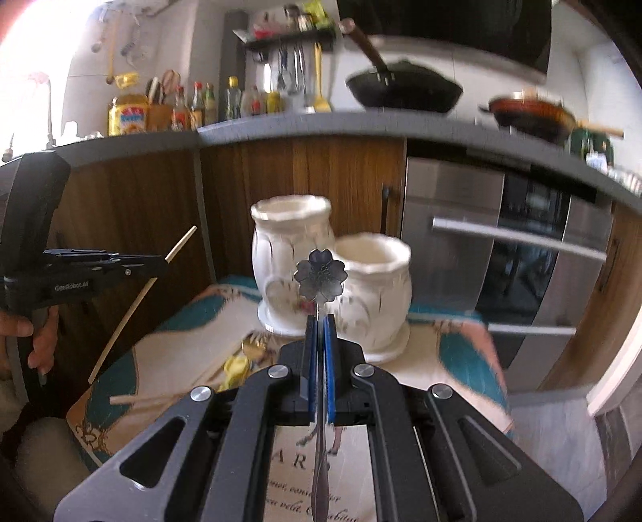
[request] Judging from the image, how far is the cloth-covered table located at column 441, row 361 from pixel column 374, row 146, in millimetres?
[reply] Around 368 millimetres.
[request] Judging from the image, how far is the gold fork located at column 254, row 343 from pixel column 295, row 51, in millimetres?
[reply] Around 1091 millimetres.
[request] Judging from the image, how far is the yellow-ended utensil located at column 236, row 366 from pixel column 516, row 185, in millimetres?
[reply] Around 545 millimetres.
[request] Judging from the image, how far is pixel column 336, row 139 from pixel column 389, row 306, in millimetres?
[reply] Around 344 millimetres.
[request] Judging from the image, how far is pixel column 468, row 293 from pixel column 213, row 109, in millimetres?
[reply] Around 1045 millimetres.
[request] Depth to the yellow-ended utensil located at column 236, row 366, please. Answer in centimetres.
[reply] Around 23 centimetres.
